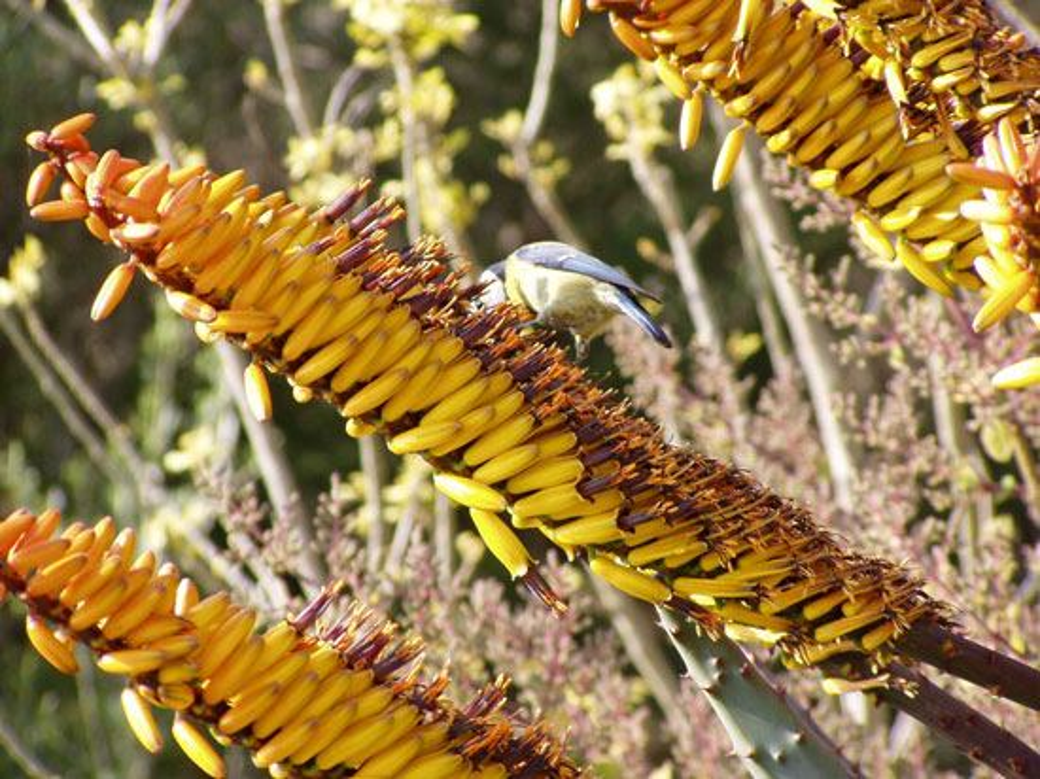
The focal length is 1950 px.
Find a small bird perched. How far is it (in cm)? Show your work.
Position in the image: (570, 292)
Endpoints: (490, 267), (670, 339)
Size in the image = sqrt((670 - 490)^2 + (339 - 267)^2) = 194 px
Physical size: about 10.0 cm
Distance = focal length * physical size / size in the image = 1950 * 10.0 / 194 = 100.5 cm
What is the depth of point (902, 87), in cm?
69.3
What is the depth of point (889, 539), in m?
0.986
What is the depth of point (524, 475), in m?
0.669
